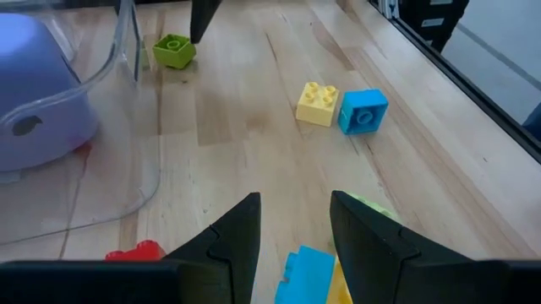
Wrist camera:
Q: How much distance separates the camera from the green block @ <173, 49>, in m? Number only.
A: 0.290
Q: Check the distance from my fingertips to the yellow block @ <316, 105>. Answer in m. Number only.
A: 0.144
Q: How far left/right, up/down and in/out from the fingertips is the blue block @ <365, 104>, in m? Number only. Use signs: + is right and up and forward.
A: 0.064, 0.018, 0.125
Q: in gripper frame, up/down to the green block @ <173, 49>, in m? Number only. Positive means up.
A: 0.062
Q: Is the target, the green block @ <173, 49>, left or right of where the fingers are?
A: left
